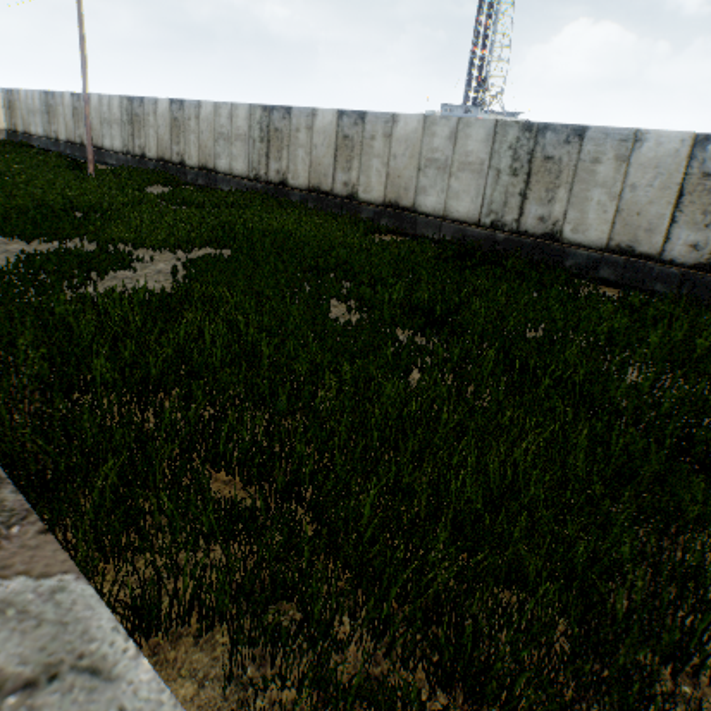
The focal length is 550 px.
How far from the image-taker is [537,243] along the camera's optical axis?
15267 millimetres

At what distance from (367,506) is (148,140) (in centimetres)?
2807

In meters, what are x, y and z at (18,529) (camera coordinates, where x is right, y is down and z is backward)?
(-2.11, 1.08, -3.39)

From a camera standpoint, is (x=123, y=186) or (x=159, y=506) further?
(x=123, y=186)

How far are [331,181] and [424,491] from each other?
1689cm

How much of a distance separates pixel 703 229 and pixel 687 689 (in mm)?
11800

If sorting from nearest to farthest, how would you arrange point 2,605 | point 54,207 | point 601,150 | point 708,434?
point 2,605, point 708,434, point 601,150, point 54,207

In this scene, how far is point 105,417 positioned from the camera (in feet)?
18.3

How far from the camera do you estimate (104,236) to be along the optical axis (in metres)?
12.8

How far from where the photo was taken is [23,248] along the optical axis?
1159 cm

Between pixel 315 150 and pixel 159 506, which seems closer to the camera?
pixel 159 506

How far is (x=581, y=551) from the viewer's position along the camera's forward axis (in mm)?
4231

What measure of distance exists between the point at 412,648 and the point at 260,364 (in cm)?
434

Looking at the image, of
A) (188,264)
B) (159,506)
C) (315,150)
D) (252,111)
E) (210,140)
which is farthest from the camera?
(210,140)

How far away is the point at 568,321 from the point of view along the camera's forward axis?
10361mm

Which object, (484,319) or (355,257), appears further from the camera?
(355,257)

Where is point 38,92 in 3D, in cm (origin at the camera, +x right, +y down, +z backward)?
(-2073, -1725, -3473)

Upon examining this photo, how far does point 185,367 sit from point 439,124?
42.1 feet

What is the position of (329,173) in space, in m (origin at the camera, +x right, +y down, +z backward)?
(-0.97, -6.64, -19.73)

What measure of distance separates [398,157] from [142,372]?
45.4 ft

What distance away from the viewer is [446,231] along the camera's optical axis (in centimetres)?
1706

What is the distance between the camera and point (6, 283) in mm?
9344

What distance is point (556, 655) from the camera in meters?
3.58
